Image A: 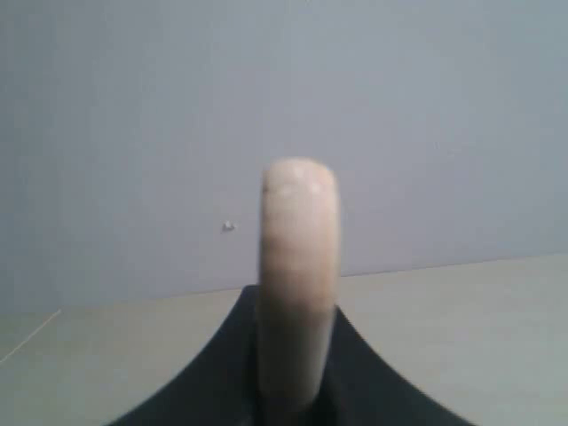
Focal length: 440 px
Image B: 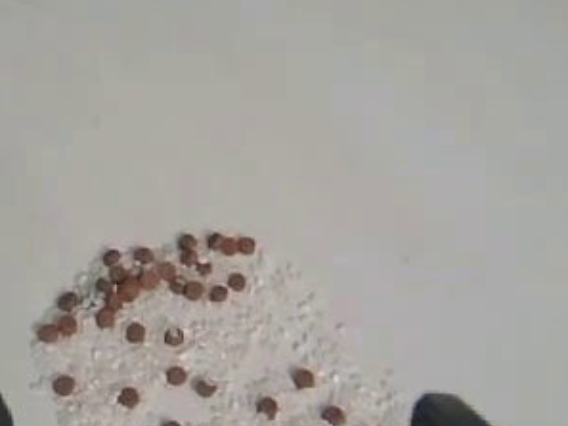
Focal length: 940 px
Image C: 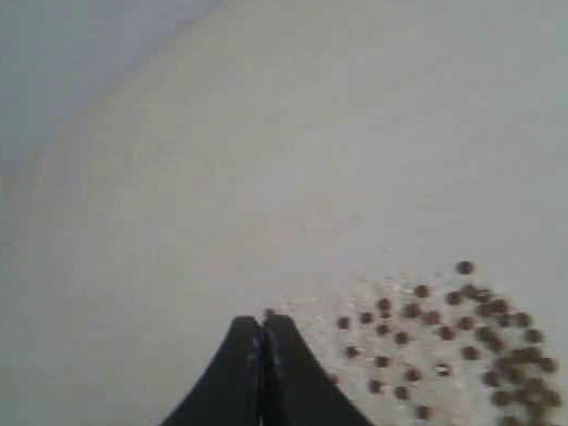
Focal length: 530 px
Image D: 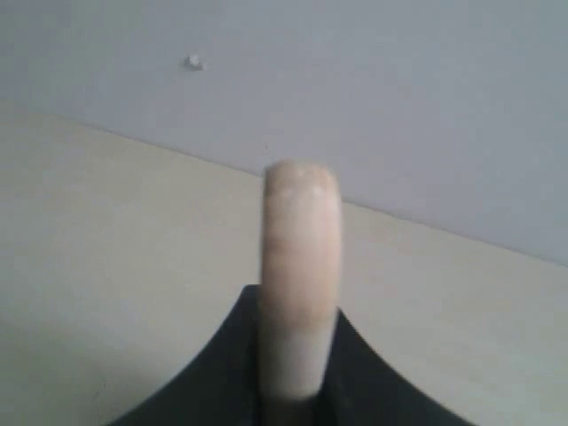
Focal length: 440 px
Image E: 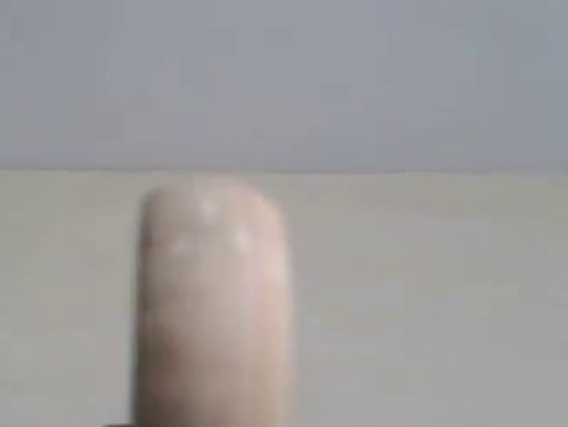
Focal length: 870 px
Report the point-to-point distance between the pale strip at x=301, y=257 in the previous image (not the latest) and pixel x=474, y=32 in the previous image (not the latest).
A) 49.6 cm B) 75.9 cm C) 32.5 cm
C) 32.5 cm
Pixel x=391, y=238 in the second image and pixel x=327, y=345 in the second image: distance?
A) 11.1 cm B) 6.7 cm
B) 6.7 cm
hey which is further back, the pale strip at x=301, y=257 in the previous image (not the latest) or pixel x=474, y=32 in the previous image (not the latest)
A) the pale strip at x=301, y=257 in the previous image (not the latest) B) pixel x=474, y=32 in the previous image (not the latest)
B) pixel x=474, y=32 in the previous image (not the latest)
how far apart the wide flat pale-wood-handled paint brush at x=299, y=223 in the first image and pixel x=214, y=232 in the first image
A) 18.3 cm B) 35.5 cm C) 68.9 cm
C) 68.9 cm
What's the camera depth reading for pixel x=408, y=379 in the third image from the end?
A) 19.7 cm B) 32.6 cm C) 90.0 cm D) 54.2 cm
B) 32.6 cm
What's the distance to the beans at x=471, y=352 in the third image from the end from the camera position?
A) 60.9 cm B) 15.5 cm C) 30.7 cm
C) 30.7 cm
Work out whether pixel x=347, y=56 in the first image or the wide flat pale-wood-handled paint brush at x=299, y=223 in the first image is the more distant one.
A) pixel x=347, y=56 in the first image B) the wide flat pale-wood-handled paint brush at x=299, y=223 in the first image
A) pixel x=347, y=56 in the first image
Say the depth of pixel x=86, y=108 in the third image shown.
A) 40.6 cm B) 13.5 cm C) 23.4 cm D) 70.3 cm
D) 70.3 cm
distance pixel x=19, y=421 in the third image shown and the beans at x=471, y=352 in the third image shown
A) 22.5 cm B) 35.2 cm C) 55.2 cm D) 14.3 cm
C) 55.2 cm
